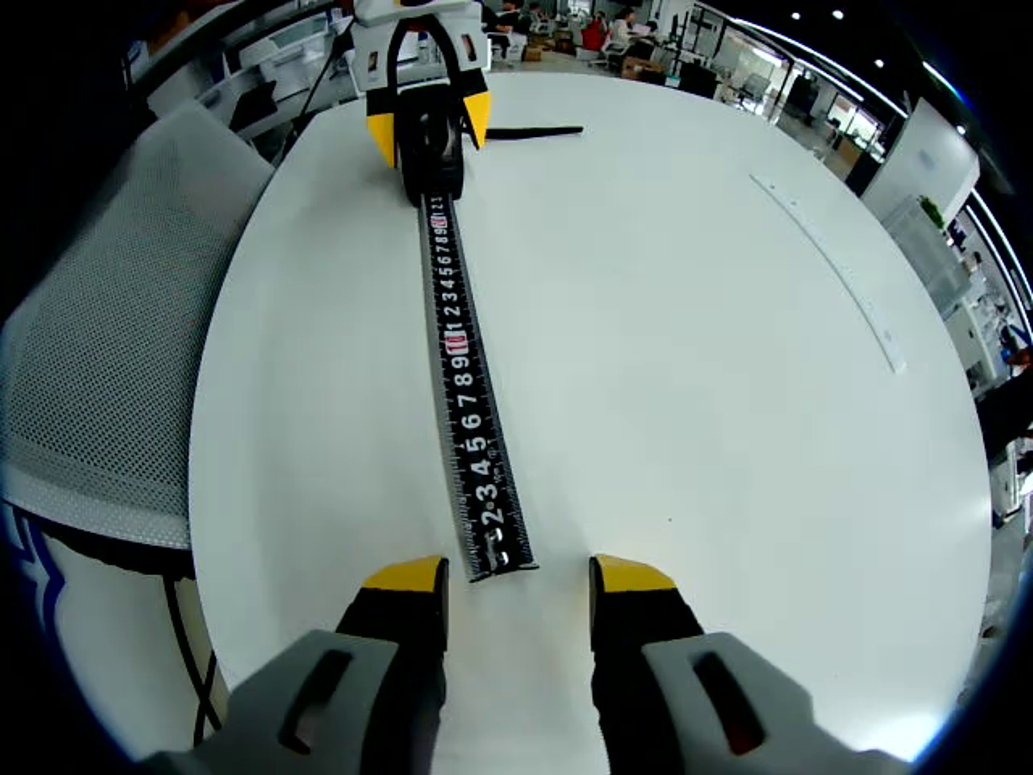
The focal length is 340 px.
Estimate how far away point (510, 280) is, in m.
0.184
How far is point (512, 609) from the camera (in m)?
0.119
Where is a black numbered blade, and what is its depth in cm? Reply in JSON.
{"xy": [493, 533], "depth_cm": 11.9}
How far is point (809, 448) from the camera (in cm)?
15.1
